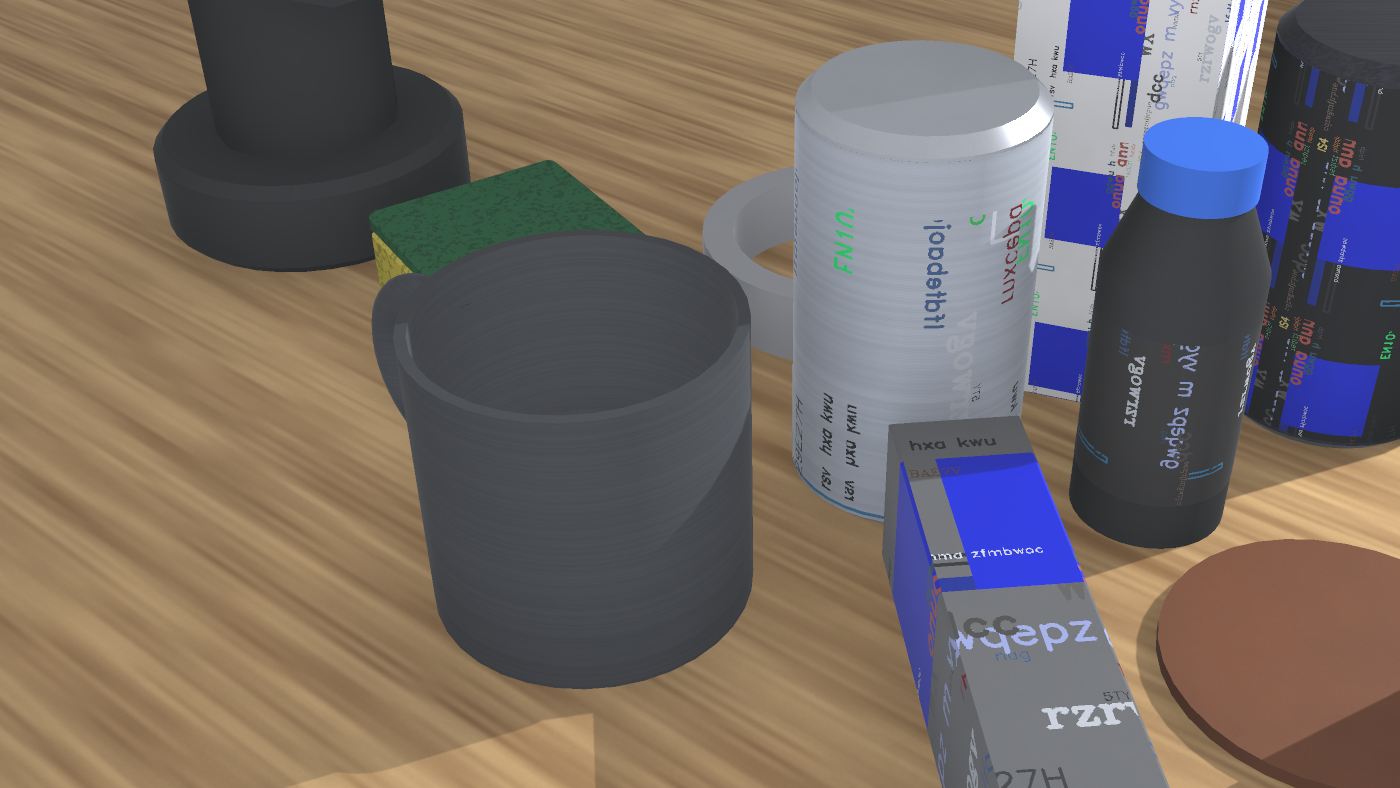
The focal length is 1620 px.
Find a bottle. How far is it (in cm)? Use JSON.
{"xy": [1173, 338], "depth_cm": 41.1}
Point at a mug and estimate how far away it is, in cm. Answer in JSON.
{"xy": [578, 497], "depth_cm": 37.6}
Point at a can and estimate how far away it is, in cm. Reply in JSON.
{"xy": [910, 251], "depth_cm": 40.5}
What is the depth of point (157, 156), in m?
0.59
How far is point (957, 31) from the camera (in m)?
0.75
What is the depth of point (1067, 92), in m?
0.45
